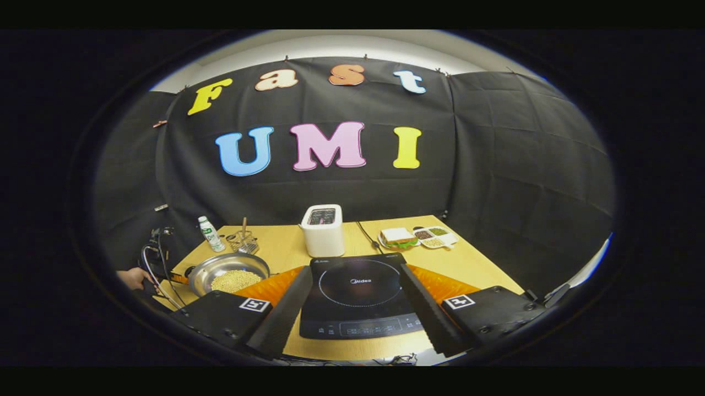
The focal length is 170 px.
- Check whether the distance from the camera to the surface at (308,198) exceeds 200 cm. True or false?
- false
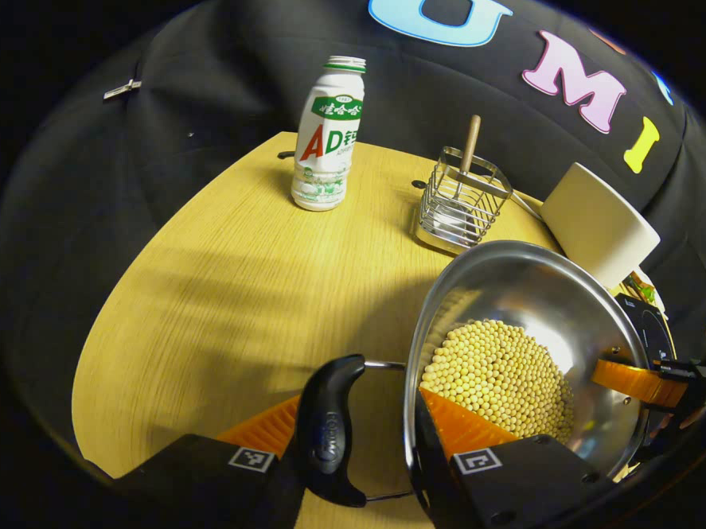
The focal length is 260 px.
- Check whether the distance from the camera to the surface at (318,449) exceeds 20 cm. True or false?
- false
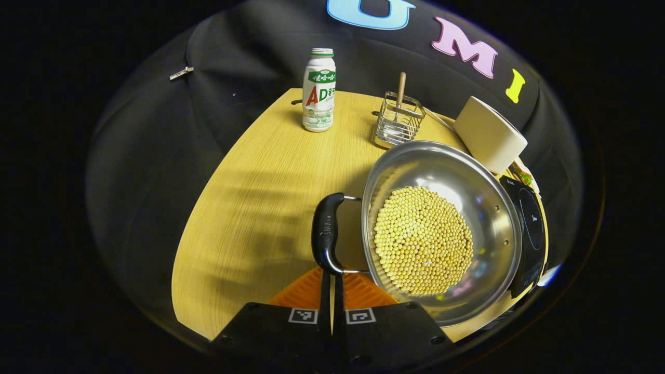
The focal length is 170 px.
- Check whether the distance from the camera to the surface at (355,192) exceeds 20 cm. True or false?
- true
